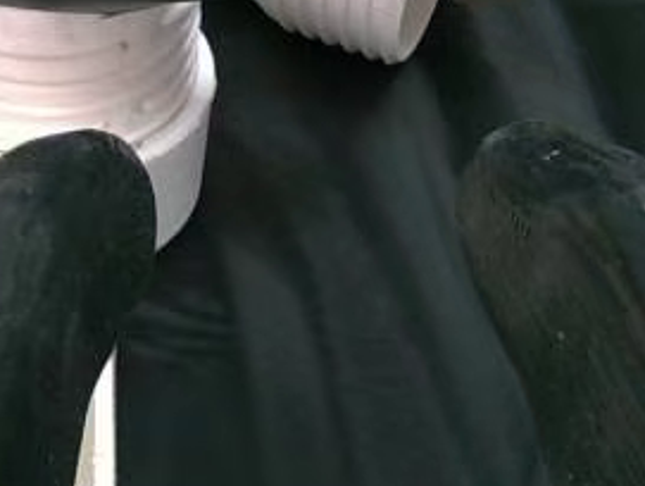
[request] In terms of depth, which comes first from the camera: the socket at (177, 172) or the point at (596, 320)?
a) the socket at (177, 172) b) the point at (596, 320)
[reply] b
[request] Where along the depth axis is the point at (198, 63), counting from the camera?
a) 27 inches b) 8 inches c) 11 inches d) 17 inches
[reply] b
[request] The point at (36, 425) closer than 2 inches to the lens?
a) Yes b) No
[reply] b
